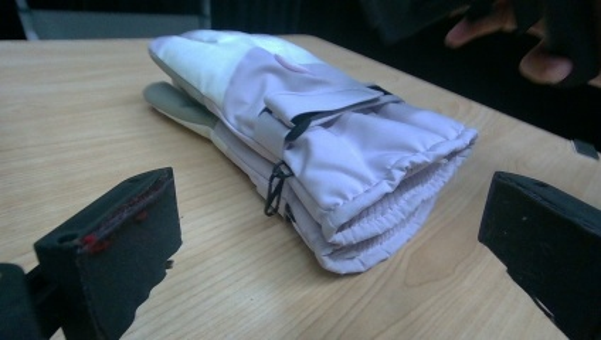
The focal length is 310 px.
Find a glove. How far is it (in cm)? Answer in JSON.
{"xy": [366, 152], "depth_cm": 15.6}
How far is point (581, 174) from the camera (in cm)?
31.0
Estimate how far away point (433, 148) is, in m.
0.158
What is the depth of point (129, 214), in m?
0.065
